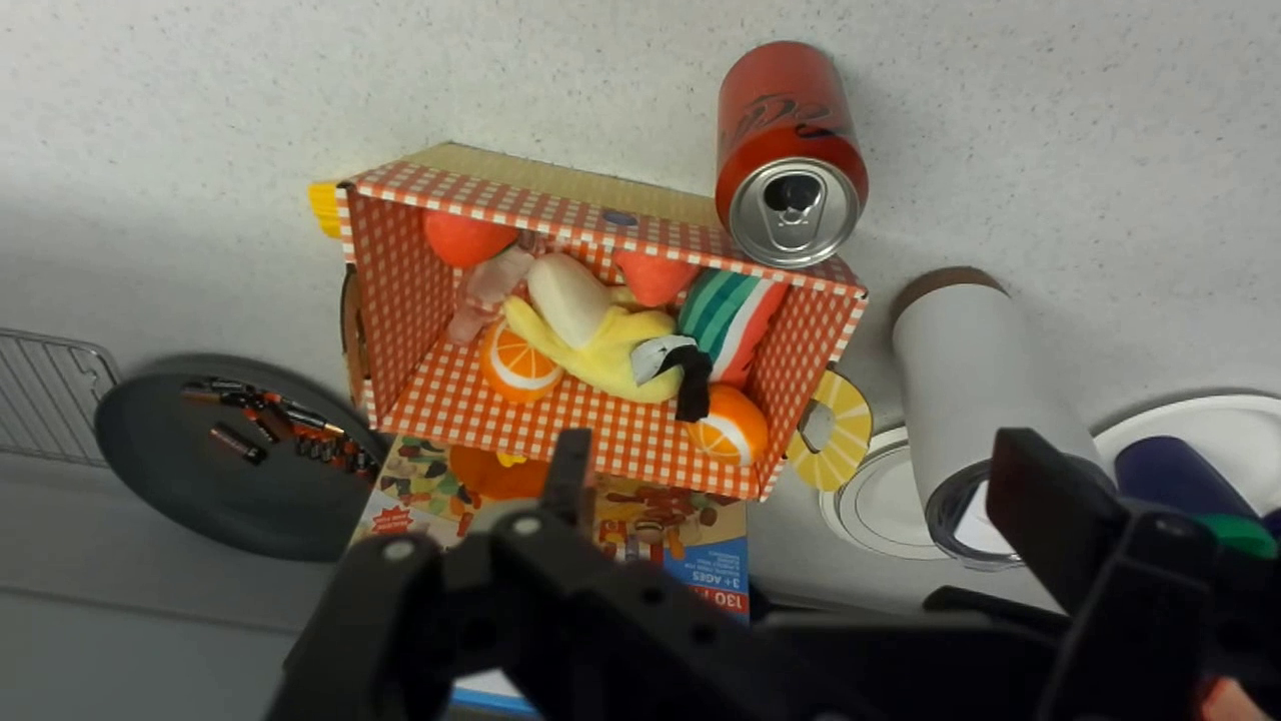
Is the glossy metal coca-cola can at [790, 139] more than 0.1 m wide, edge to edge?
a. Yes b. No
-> b
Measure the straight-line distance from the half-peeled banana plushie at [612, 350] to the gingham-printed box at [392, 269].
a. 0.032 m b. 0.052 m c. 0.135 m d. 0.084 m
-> c
